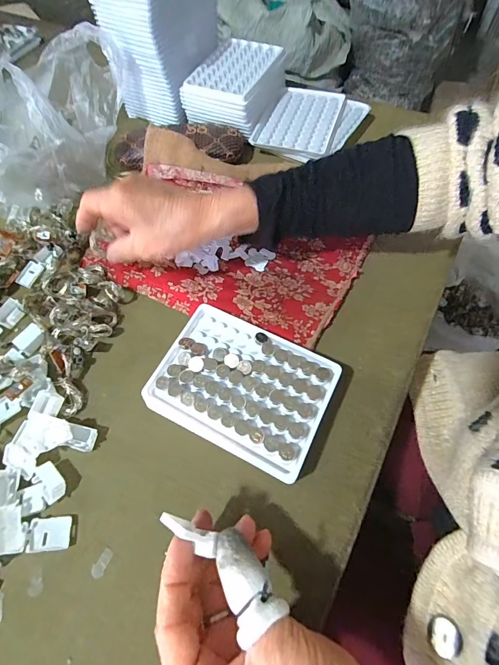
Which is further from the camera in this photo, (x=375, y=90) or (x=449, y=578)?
(x=375, y=90)

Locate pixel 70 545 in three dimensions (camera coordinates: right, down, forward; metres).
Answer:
(-0.127, 0.149, 0.265)

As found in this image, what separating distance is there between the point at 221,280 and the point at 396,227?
6.45 inches

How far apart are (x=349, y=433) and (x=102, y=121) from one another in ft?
1.553

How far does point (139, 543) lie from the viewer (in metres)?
0.267

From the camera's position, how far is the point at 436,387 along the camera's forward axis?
376 mm

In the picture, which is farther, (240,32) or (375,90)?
(375,90)

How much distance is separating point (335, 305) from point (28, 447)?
0.921ft

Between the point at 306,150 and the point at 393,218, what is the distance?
18.2cm

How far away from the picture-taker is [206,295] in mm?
344

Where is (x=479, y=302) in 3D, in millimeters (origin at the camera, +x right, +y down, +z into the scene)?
(637, -91, 1036)

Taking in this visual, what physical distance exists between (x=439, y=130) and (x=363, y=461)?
0.262 meters

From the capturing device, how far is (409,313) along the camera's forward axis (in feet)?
1.150

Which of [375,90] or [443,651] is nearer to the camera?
[443,651]

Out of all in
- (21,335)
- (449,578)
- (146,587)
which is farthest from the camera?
(21,335)

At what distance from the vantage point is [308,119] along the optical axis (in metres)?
0.452

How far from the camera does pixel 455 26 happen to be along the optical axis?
1.299m

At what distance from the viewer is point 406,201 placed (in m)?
0.286

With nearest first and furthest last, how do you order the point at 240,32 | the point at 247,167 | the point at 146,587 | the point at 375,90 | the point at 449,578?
1. the point at 146,587
2. the point at 449,578
3. the point at 247,167
4. the point at 240,32
5. the point at 375,90

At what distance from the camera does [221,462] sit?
29.0cm

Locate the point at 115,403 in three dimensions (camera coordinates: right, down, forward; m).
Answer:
(-0.116, 0.059, 0.312)

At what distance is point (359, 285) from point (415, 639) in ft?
0.899

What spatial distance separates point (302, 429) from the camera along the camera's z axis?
27.7cm
